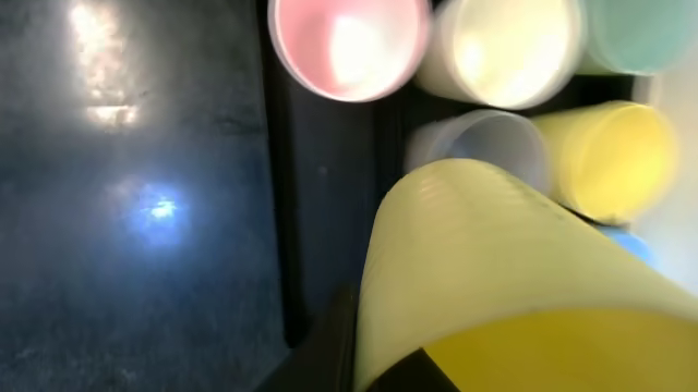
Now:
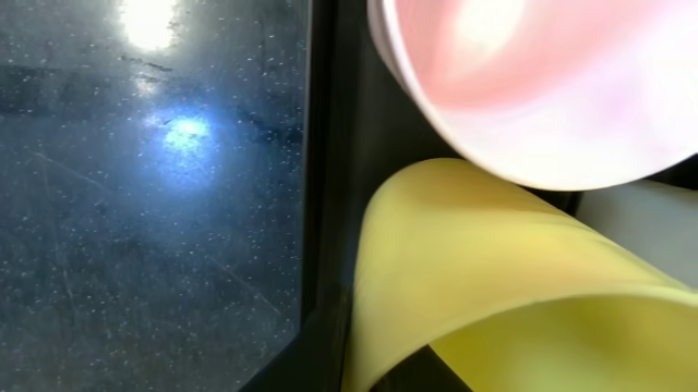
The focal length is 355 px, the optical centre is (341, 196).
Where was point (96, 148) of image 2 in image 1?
[145, 147]
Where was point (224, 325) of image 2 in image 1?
[229, 259]
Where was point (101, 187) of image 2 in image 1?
[148, 171]
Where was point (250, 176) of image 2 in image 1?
[237, 154]
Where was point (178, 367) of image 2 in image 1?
[200, 297]
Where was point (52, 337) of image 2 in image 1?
[114, 283]
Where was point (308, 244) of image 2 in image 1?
[276, 194]
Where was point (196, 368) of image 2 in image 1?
[212, 296]
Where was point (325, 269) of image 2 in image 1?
[289, 208]
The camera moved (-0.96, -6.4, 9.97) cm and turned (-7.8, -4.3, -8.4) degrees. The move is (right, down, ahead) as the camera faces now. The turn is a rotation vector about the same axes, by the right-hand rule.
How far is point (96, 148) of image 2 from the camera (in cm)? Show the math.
In image 1: (145, 147)
Lens distortion: small
Without the rotation = (145, 147) rotated by (7.8, 4.3, 8.4) degrees = (185, 73)
Shift in x = 185 - 96 = 89 px
Pixels from centre = 185 - 341 = -156 px
Depth = (focal length * move right - pixels from centre * move ahead) / shift = (355 * (-0.96) - (-156) * 9.97) / 89 = (-340.8 - (-1555.32)) / 89 = 1214.52 / 89 = 13.6 cm
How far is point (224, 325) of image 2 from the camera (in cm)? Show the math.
In image 1: (229, 259)
Lens distortion: small
Without the rotation = (229, 259) rotated by (7.8, 4.3, 8.4) degrees = (255, 195)
Shift in y = 195 - 325 = -130 px
Pixels from centre = 195 - 196 = -1 px
Depth = (focal length * move down - pixels from centre * move ahead) / shift = (355 * (-6.4) - (-1) * 9.97) / (-130) = (-2272 - (-9.97)) / (-130) = -2262.03 / (-130) = 17.4 cm
